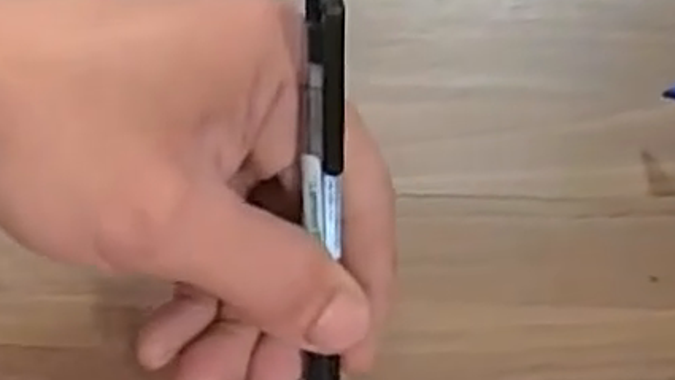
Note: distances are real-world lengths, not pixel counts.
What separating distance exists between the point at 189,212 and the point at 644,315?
0.564 ft

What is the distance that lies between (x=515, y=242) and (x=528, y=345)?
0.036 m

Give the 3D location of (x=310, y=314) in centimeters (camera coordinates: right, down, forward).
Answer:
(-0.6, 2.9, 23.9)

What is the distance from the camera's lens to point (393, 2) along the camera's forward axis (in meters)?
0.447

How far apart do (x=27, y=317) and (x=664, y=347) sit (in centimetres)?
19.7

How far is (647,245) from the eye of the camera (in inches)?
13.59

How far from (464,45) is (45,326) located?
22.1cm

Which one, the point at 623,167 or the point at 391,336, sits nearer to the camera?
the point at 391,336

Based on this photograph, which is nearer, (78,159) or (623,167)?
(78,159)

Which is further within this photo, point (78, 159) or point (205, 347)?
point (205, 347)

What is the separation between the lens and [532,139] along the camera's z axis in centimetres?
41.6

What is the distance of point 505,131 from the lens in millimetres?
416

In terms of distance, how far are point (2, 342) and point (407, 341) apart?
0.409 feet

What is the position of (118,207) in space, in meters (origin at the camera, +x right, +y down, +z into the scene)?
(-0.047, 0.004, 0.216)

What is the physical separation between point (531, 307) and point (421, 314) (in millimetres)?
35

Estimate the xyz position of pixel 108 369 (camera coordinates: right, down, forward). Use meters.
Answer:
(-0.069, 0.054, 0.297)

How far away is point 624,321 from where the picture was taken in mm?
330

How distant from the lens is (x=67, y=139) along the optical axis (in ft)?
0.709

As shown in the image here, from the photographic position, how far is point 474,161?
1.331 feet

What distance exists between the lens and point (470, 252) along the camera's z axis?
13.18 inches

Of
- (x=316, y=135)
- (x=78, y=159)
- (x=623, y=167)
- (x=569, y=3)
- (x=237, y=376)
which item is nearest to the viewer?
(x=78, y=159)

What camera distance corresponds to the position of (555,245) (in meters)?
0.340

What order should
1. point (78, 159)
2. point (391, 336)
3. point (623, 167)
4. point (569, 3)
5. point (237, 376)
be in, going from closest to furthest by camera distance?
point (78, 159), point (237, 376), point (391, 336), point (623, 167), point (569, 3)
